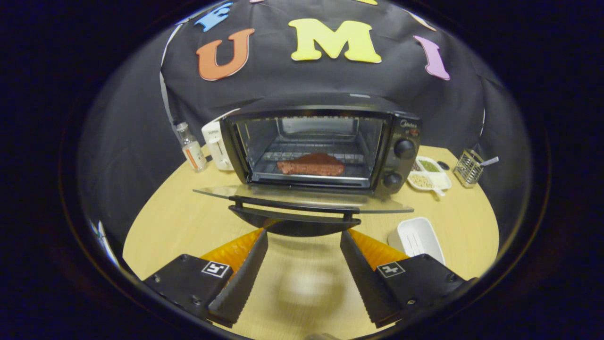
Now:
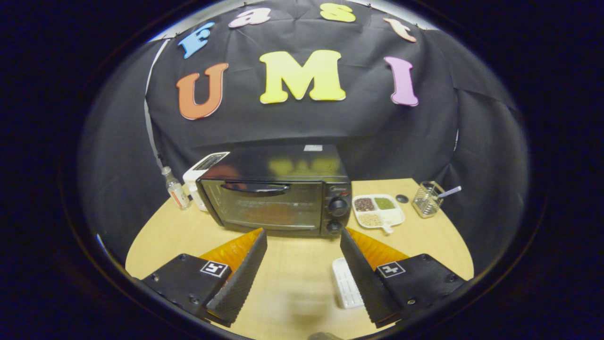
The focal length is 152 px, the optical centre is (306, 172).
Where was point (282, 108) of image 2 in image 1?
[315, 66]
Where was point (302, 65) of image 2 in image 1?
[334, 30]
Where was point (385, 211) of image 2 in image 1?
[432, 174]
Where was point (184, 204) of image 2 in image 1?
[200, 165]
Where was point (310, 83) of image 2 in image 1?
[345, 45]
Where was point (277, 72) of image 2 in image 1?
[309, 34]
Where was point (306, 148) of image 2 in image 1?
[351, 95]
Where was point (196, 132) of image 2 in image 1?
[217, 92]
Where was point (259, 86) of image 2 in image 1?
[289, 45]
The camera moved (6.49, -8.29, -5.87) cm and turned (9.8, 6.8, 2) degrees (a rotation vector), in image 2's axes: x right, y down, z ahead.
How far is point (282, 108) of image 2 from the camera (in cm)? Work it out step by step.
Same point in image 1: (315, 66)
Lens distortion: too large to triangulate
Depth ~ 56.3 cm
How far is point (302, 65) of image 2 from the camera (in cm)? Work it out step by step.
Same point in image 1: (334, 30)
Lens distortion: too large to triangulate
Depth ~ 48.1 cm
